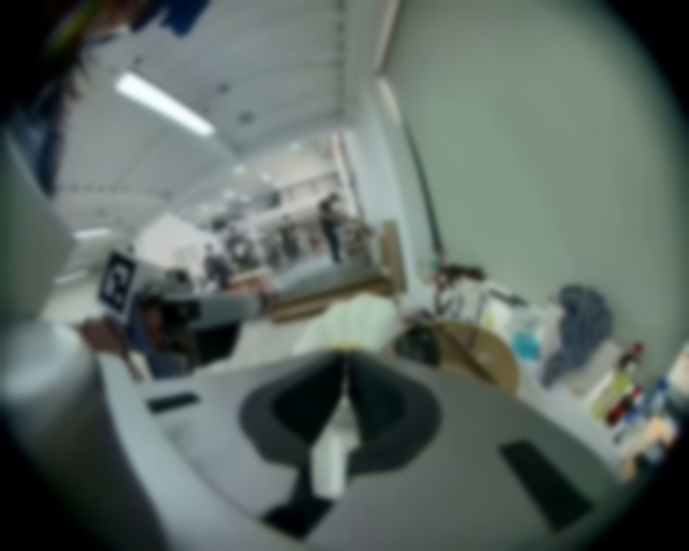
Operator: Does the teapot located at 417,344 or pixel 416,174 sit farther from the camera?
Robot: pixel 416,174
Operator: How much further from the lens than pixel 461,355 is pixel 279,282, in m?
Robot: 2.76 meters
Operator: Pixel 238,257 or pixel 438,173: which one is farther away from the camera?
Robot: pixel 238,257
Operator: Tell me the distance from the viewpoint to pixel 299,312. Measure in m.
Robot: 2.29 meters
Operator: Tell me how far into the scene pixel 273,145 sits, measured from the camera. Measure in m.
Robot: 2.10 meters
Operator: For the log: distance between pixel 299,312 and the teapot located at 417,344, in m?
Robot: 2.06 meters
